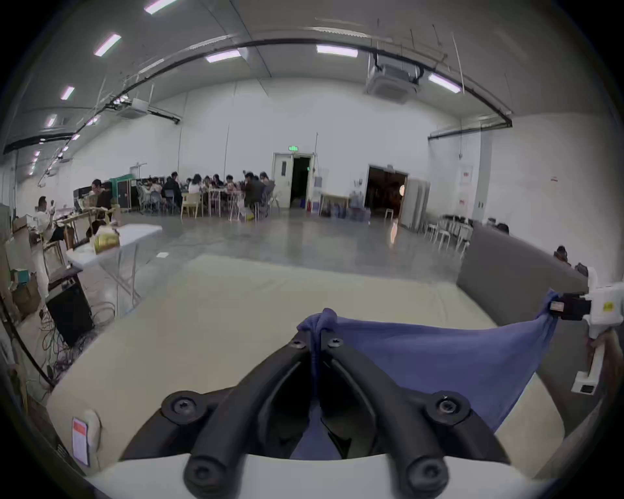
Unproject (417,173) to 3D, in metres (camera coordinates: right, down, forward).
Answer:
(4.143, -3.042, 6.163)

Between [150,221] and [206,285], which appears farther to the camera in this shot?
[150,221]

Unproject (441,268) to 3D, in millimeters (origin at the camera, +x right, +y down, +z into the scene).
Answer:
(2496, 362, 3020)

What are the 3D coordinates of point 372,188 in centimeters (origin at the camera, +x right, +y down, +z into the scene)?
(235.4, -242.2, 677.1)

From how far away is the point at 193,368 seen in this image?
428 millimetres

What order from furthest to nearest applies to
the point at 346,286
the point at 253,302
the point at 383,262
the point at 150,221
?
the point at 150,221 → the point at 383,262 → the point at 346,286 → the point at 253,302

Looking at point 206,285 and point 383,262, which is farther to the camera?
point 383,262

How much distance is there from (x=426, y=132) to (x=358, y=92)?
10.165 feet

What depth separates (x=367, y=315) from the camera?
806 millimetres

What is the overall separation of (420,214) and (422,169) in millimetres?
2068

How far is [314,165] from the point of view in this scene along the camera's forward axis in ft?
20.348

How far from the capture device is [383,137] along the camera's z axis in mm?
5764

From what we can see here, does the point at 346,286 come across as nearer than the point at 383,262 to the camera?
Yes

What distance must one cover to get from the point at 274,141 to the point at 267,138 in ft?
1.052

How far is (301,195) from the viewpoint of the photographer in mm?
6894

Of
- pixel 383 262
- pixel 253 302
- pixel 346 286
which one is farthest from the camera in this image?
pixel 383 262

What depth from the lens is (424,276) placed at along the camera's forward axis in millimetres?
2659

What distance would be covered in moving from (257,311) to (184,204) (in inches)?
191.37

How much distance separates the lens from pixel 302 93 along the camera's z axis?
520.6 cm

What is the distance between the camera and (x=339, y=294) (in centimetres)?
96.3

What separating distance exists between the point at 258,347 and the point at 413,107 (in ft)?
28.466

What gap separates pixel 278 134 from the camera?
5.826 metres

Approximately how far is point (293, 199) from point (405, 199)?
14.125 ft
